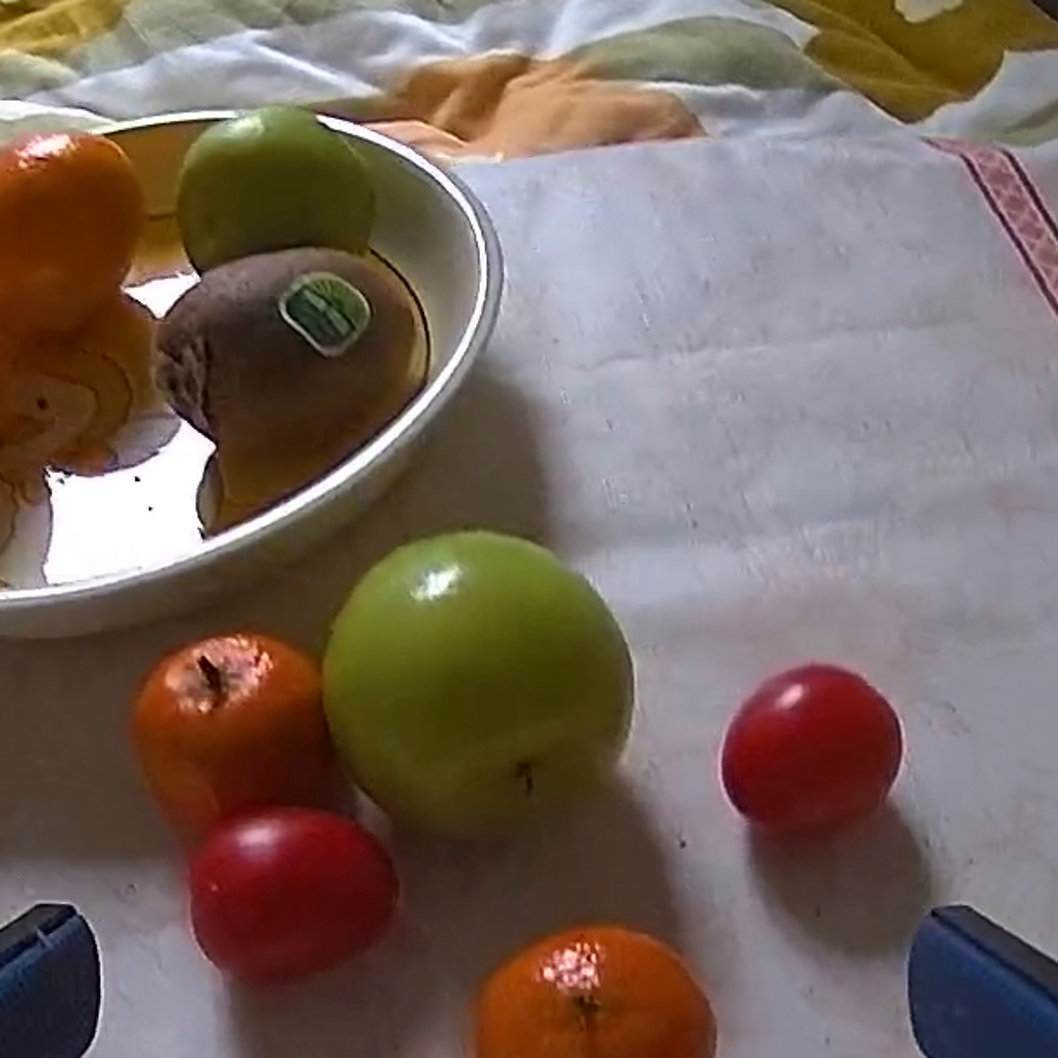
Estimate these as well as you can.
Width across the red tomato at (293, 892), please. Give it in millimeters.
Around 36mm
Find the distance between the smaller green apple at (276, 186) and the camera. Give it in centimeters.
Around 30.9cm
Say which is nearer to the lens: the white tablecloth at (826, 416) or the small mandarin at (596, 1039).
The small mandarin
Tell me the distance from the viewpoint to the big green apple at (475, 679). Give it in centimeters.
Around 21.0cm
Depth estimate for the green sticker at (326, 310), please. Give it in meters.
Around 0.276m
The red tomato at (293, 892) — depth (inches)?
Around 8.2in
